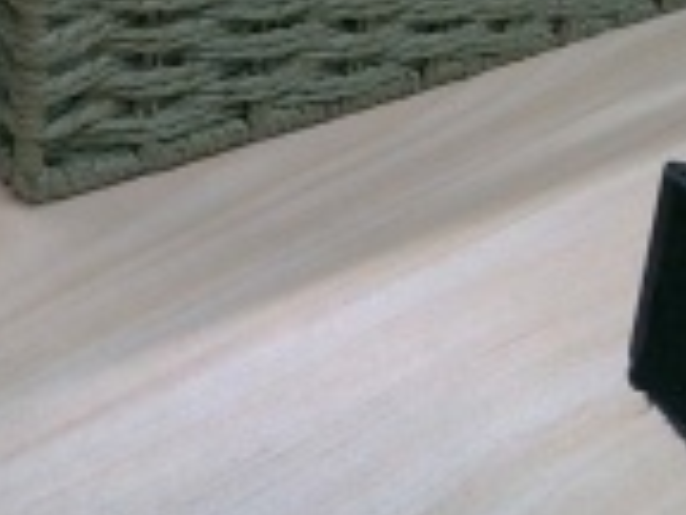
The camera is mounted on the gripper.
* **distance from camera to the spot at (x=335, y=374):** 0.219 metres
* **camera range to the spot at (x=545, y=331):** 0.239 metres
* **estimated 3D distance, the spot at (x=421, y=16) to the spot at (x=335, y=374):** 0.101 metres
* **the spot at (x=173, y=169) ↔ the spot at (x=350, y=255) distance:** 0.047 metres
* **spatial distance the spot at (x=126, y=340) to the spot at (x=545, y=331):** 0.092 metres
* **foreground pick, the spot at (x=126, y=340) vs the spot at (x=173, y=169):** the spot at (x=126, y=340)
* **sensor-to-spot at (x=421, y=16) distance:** 0.268 metres
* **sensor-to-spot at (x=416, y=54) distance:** 0.275 metres
